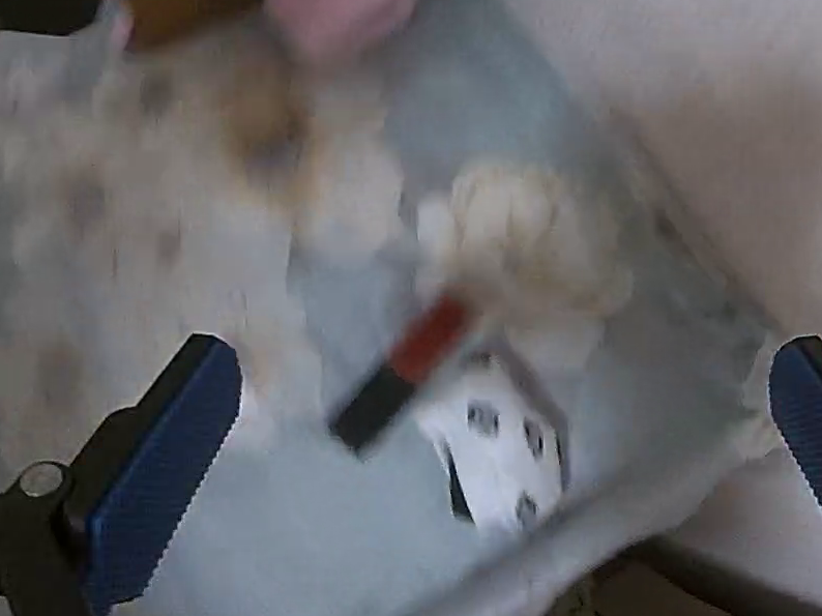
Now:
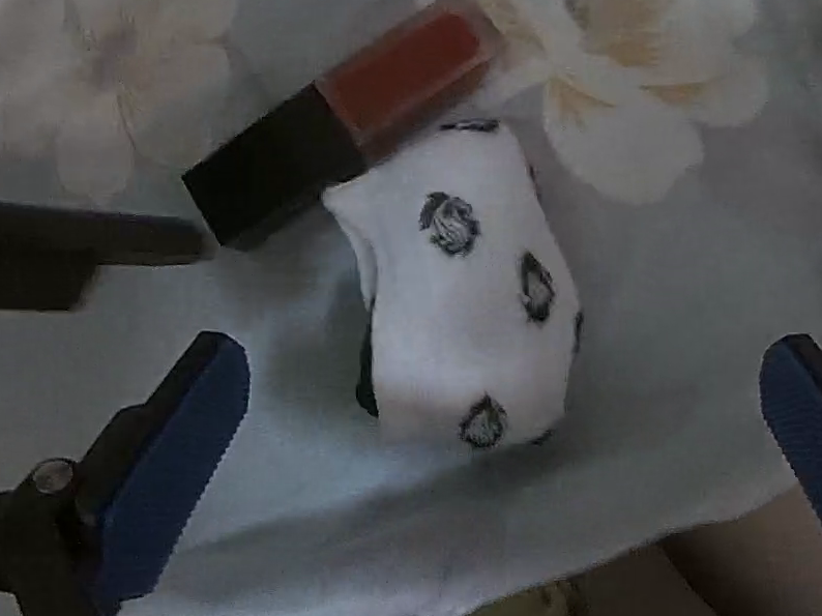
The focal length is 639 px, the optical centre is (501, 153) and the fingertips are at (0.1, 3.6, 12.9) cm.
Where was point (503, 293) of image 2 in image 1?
[518, 442]
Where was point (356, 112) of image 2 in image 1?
[410, 369]
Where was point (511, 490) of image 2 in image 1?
[547, 540]
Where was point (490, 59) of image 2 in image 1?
[473, 316]
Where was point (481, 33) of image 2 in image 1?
[466, 304]
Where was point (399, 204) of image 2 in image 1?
[453, 414]
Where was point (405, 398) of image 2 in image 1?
[484, 509]
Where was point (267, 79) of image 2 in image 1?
[342, 357]
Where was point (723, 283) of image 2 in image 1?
[629, 395]
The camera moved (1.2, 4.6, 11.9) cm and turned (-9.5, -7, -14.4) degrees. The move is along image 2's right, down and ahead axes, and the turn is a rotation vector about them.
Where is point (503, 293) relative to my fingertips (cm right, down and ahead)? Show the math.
In image 1: (518, 442)
Lens distortion: too large to triangulate
Estimated depth ≈ 13.2 cm
Right of the camera = (x − centre x) × depth / focal length = (503 − 501) × 13.2 / 639 = 0.0 cm
Down from the camera = (y − centre y) × depth / focal length = (293 − 153) × 13.2 / 639 = 2.9 cm
From the fingertips = (right, down, depth) − fingertips = (0.0, 2.9, 13.2) − (0.1, 3.6, 12.9) = (-0.1, -0.7, 0.3) cm
Is that point where the fingertips would close? yes
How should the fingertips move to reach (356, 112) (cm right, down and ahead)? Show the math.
In image 1: (410, 369)
Lens distortion: too large to triangulate
Estimated depth ≈ 14.3 cm
Right of the camera = (x − centre x) × depth / focal length = (356 − 501) × 14.3 / 639 = -3.2 cm
Down from the camera = (y − centre y) × depth / focal length = (112 − 153) × 14.3 / 639 = -0.9 cm
From the fingertips = (right, down, depth) − fingertips = (-3.2, -0.9, 14.3) − (0.1, 3.6, 12.9) = (-3.3, -4.5, 1.4) cm
Is that point where the fingertips would close? no
